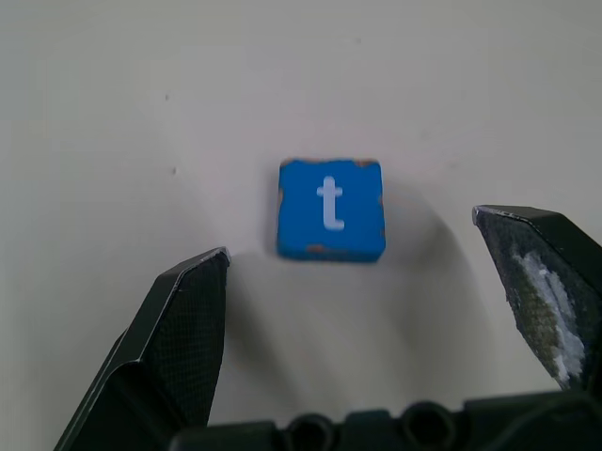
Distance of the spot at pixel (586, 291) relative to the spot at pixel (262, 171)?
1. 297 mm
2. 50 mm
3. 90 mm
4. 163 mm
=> 3
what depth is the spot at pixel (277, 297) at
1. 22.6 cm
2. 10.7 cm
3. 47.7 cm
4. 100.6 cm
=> 2
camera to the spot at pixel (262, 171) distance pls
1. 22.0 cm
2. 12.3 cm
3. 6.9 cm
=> 2
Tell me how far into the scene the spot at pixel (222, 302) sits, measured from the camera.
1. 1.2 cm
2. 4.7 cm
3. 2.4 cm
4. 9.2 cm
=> 4
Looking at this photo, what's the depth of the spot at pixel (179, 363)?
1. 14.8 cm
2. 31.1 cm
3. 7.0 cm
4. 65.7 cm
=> 3
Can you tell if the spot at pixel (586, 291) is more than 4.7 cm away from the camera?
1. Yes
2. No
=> 1
